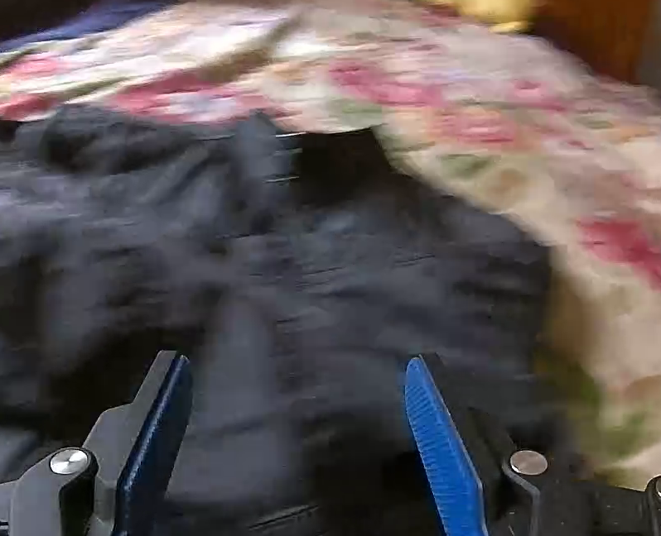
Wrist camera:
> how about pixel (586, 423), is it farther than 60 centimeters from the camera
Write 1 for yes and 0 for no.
0
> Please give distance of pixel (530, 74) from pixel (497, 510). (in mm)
Around 1262 millimeters.
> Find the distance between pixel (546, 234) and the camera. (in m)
Around 0.513 meters.
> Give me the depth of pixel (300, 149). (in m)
Around 0.453 meters.
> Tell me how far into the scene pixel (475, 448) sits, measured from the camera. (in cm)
Around 8.4 centimeters.
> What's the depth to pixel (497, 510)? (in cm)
Around 7.3 centimeters.
